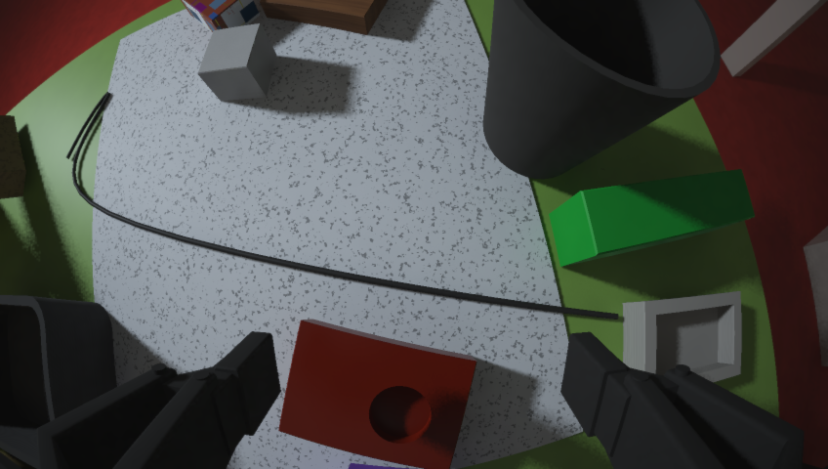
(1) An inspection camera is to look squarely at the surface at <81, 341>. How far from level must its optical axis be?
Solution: 0°.
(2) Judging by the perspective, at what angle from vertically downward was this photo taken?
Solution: 11°.
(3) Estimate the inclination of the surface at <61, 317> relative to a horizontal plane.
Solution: 90°.
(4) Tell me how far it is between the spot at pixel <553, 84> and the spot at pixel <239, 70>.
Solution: 157 millimeters.
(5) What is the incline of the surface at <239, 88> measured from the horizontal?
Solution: 90°.
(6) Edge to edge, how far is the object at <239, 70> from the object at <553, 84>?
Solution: 122 millimeters.
